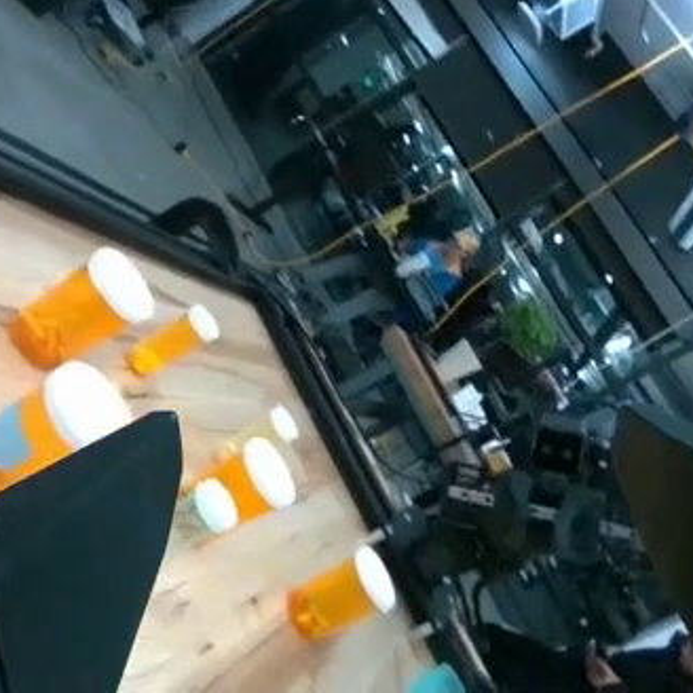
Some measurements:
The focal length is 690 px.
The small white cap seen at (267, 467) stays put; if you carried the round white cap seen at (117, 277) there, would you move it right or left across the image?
Right.
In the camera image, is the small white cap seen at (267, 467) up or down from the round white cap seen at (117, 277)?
Down.
